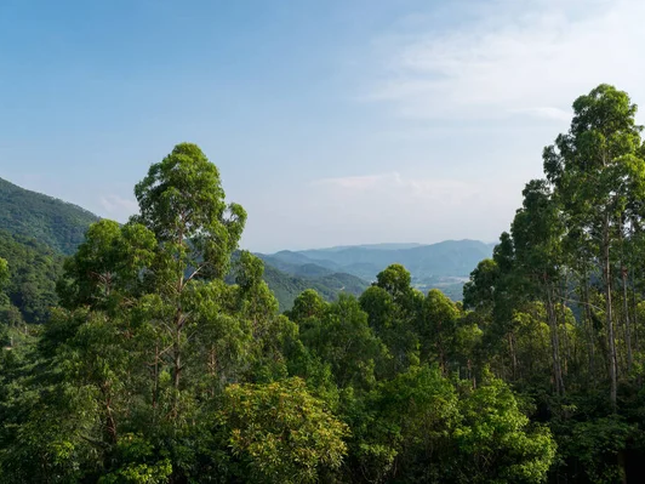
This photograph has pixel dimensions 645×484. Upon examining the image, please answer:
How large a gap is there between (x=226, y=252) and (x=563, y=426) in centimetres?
1150

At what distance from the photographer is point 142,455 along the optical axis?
1021 centimetres

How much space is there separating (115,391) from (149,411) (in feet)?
3.46

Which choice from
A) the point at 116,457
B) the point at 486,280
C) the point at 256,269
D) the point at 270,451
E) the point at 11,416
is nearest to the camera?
the point at 270,451

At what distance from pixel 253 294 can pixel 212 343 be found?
8.49 metres

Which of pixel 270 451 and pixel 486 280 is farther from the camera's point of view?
pixel 486 280

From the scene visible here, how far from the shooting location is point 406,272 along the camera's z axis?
83.3ft

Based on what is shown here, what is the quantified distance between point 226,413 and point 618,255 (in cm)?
1328

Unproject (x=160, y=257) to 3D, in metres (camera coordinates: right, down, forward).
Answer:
(-4.35, 0.43, 11.52)

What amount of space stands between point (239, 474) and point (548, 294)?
1482 cm

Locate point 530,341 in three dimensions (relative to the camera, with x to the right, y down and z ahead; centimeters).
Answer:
(1380, 661, 2850)

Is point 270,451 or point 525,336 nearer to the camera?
point 270,451

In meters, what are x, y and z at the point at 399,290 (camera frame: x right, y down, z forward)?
(4.65, 2.94, 25.95)

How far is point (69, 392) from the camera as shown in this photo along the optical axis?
9.86 meters

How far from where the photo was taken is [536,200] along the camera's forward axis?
18.2 m

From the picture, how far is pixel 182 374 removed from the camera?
12.6 meters

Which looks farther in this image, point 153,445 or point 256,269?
point 256,269

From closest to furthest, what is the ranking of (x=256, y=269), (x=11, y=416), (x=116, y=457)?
1. (x=116, y=457)
2. (x=11, y=416)
3. (x=256, y=269)

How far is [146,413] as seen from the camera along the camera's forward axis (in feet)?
36.1

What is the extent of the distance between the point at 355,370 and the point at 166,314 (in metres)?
9.82

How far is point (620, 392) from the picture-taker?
15940 millimetres

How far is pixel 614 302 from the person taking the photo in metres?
22.0

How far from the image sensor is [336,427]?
10.0m
